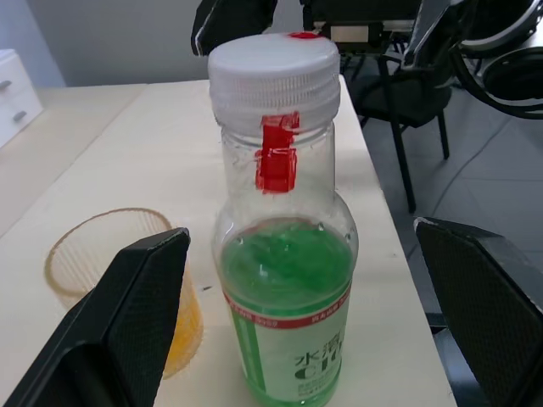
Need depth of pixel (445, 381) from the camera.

0.203 m

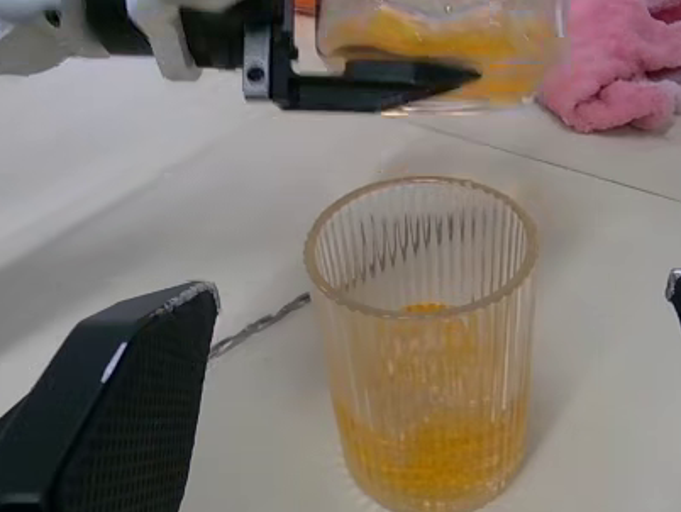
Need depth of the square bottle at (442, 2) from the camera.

0.223 m

